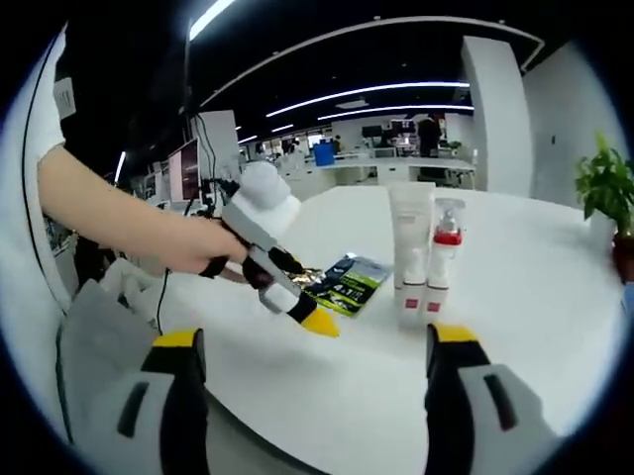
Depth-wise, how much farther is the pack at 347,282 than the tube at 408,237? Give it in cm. about 11.9 centimetres
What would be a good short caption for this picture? Handheld gripper over a white table
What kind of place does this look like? It looks like an open indoor office or lab with a dark ceiling and long strip lights.
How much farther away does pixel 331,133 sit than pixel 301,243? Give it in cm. about 477.3 centimetres
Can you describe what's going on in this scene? A person's arm reaches in from the left, holding a gripper device with a yellow tip over a white table. On the table are a dark-and-green pouch, a shiny gold packet and a group of pale tubes and bottles, with a leafy plant off to the right. Behind them is a large room with desks, equipment and long ceiling lights.
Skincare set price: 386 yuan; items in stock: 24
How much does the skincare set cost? The skincare set costs 386 yuan.
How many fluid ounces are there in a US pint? There are 16 US fluid ounces in a US pint.
